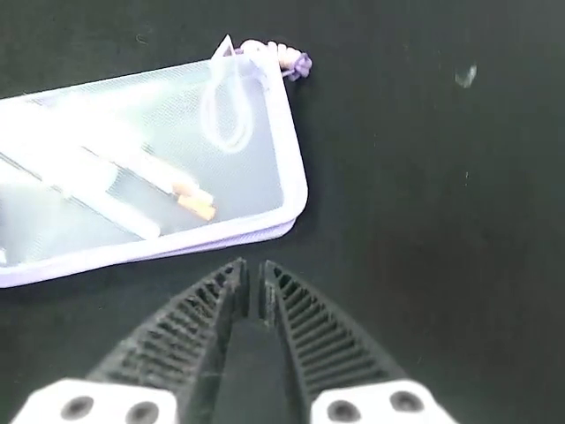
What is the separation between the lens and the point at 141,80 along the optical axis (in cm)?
29.4

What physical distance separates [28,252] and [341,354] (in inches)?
9.60

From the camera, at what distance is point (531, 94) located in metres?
0.327

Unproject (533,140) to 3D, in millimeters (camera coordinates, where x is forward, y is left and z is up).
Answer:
(317, -202, 54)

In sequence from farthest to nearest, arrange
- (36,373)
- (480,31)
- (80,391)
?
(480,31) > (36,373) > (80,391)

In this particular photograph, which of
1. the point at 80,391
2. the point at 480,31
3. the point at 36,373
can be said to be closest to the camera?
the point at 80,391

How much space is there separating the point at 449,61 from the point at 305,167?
0.152 metres

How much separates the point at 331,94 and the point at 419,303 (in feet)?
0.551

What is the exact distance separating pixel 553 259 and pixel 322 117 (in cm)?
19.9

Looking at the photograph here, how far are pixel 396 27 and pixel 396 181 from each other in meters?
0.132

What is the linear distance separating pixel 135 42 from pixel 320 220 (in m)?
0.195

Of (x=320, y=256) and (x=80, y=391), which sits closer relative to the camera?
(x=80, y=391)

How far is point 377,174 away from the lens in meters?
0.298

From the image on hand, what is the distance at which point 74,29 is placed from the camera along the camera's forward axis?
30.4 cm

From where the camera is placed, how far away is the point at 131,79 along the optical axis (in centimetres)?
29.3

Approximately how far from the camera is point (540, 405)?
0.269 m

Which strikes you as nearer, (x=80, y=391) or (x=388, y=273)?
(x=80, y=391)

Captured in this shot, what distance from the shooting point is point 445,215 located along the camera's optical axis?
0.963ft

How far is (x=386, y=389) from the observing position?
0.077 metres

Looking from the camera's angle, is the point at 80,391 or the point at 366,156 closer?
the point at 80,391

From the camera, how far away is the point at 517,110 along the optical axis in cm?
32.2

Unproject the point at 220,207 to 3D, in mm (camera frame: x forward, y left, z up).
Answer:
(277, 40, 1)

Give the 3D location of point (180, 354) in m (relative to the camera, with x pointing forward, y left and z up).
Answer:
(0.091, 0.022, -0.033)
